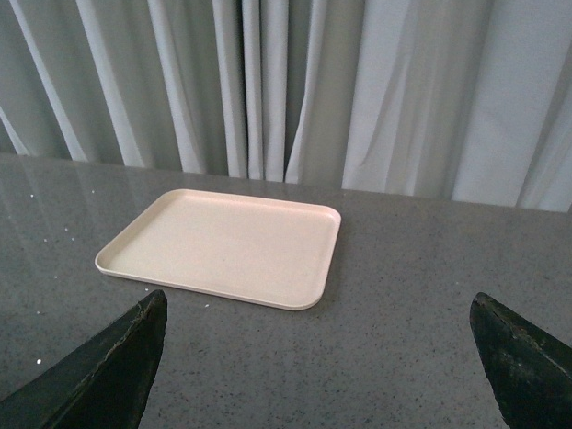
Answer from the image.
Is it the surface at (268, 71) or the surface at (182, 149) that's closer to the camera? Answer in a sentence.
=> In the comparison between the surface at (268, 71) and the surface at (182, 149), the closer to the camera is the surface at (268, 71).
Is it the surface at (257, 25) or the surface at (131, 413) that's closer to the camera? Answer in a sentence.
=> In the comparison between the surface at (257, 25) and the surface at (131, 413), the closer to the camera is the surface at (131, 413).
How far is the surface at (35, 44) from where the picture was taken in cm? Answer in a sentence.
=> The camera sees the surface at (35, 44) at a depth of 66.7 centimetres.
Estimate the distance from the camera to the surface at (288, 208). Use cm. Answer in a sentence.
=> The surface at (288, 208) has a depth from the camera of 61.1 centimetres.
